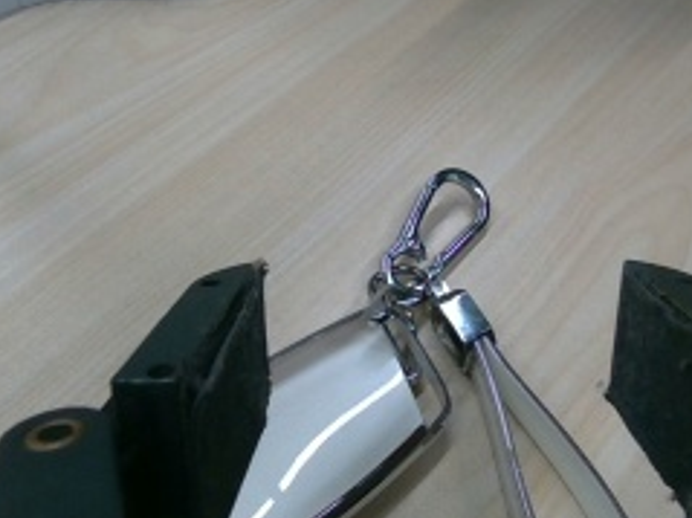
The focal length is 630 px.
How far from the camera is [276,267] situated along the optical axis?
18.4 cm

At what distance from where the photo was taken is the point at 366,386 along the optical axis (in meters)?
0.151

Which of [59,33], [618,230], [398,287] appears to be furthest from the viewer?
[59,33]

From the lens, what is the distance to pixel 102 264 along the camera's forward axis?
18.7 cm

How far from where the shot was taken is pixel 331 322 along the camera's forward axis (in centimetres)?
17.4

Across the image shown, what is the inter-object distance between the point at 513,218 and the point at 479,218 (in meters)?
0.012

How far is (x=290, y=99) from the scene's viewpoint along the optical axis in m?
0.223

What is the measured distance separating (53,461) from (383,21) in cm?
21.8

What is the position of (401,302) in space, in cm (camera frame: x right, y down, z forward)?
(1.5, 1.2, 16.6)

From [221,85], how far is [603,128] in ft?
0.443

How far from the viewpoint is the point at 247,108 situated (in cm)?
22.1

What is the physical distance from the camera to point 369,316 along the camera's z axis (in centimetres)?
15.4

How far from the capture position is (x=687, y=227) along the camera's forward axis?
18.8 cm

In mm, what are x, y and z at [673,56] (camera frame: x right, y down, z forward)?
(126, -78, 232)

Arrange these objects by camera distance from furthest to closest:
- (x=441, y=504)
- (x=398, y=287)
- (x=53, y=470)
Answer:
(x=398, y=287) > (x=441, y=504) > (x=53, y=470)

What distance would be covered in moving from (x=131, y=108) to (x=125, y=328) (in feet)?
0.282

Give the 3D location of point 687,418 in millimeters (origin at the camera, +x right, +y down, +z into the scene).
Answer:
(44, 21, 78)

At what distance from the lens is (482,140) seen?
0.688 ft

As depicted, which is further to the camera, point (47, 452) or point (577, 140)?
point (577, 140)

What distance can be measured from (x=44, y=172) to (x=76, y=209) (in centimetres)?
2.0

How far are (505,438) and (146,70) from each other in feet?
0.583

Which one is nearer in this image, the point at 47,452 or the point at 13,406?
the point at 47,452
